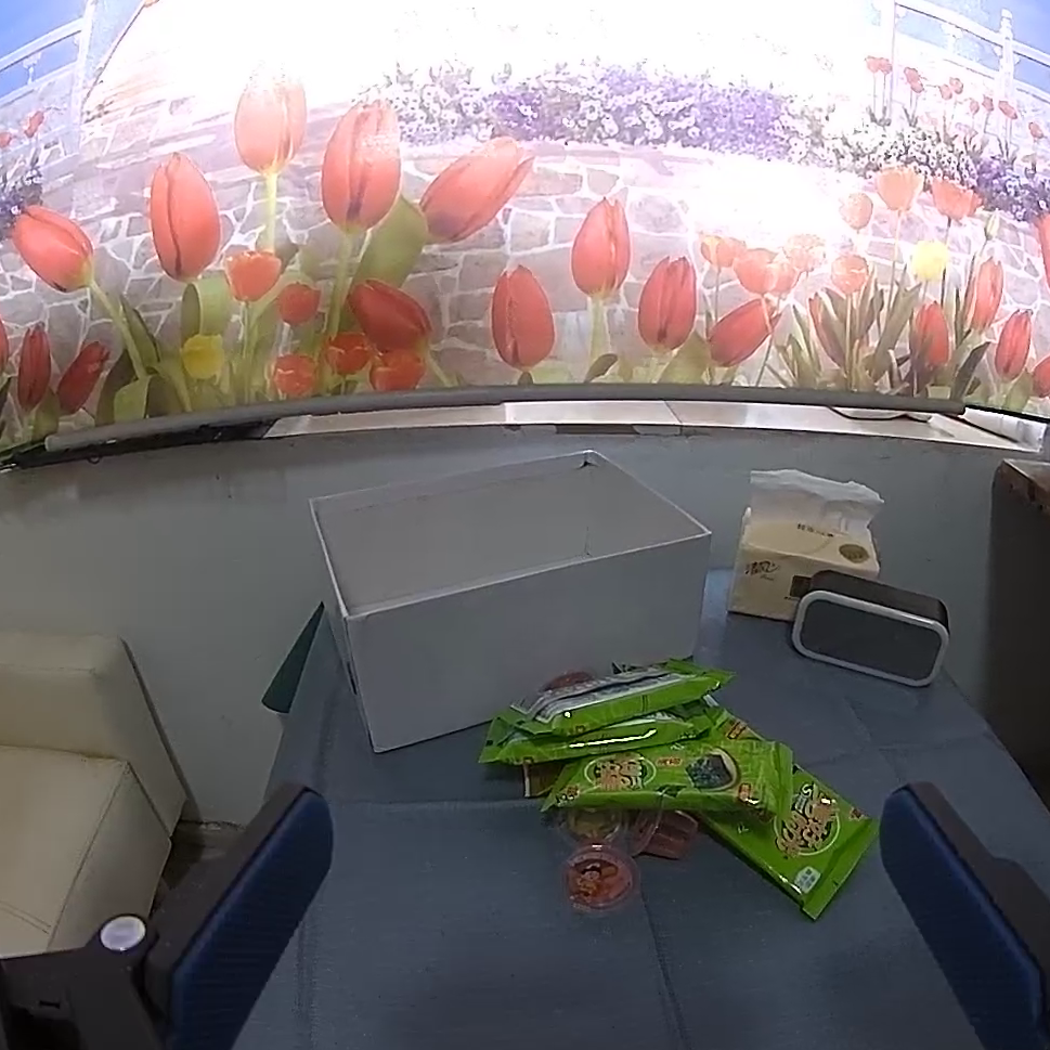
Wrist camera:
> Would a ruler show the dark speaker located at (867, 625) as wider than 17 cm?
No.
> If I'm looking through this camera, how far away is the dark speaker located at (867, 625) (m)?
Roughly 0.548 m from the viewpoint.
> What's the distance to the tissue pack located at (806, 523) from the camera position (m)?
Around 0.615 m.
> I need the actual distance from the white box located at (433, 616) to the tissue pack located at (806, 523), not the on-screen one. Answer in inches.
It comes to 14.4 in.
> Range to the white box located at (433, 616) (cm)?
That's 42.5 cm.
